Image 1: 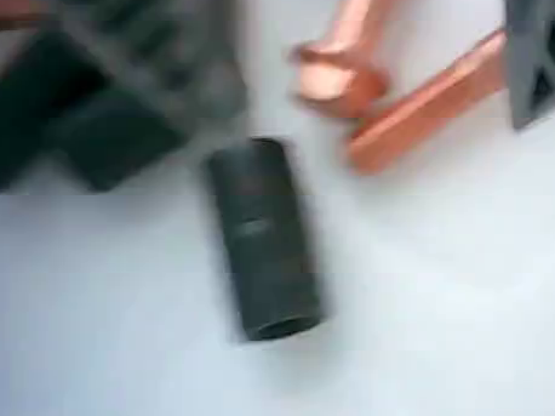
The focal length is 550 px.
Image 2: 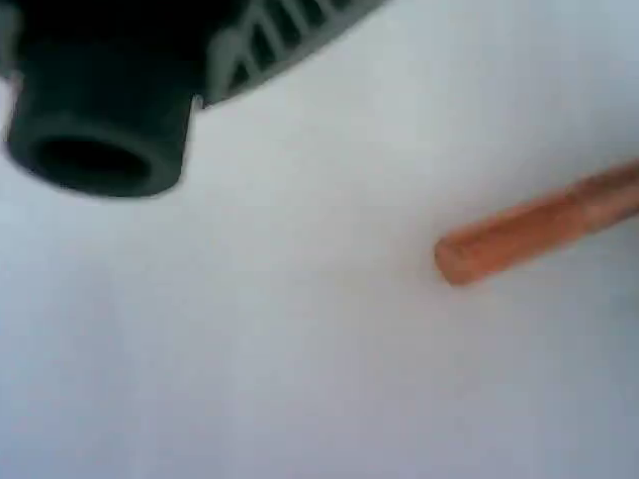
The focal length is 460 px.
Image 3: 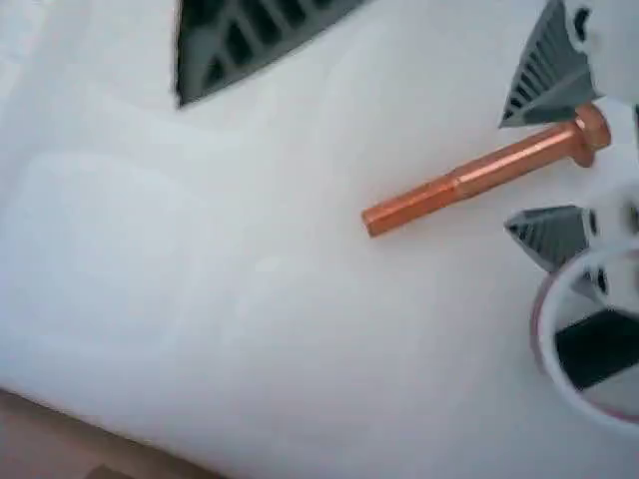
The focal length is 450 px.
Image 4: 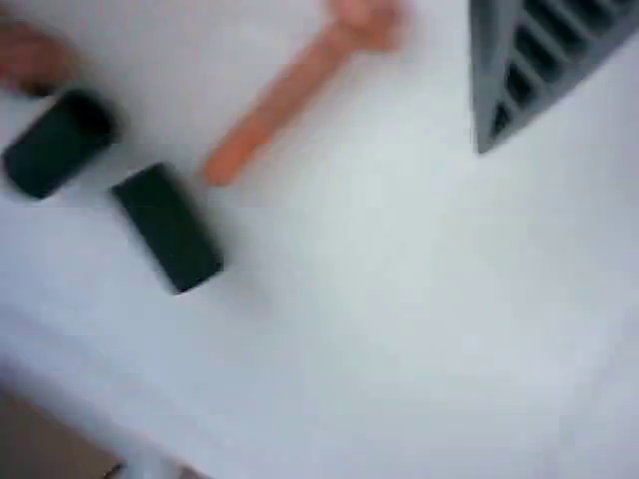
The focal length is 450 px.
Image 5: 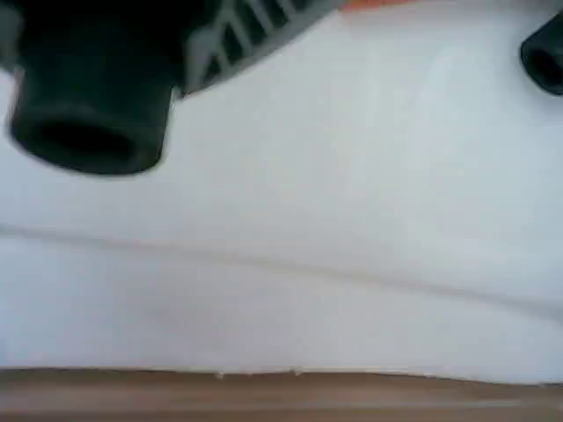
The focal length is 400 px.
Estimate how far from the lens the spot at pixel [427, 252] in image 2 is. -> 17.7 cm
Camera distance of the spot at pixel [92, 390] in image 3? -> 27.6 cm
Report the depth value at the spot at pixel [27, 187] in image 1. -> 18.9 cm
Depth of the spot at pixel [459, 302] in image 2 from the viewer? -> 17.8 cm
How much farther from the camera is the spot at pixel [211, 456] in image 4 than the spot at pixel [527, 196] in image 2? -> 2.6 cm
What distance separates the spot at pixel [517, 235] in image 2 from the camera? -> 16.2 cm
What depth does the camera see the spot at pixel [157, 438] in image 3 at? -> 27.4 cm
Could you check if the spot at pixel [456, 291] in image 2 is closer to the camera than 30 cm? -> yes
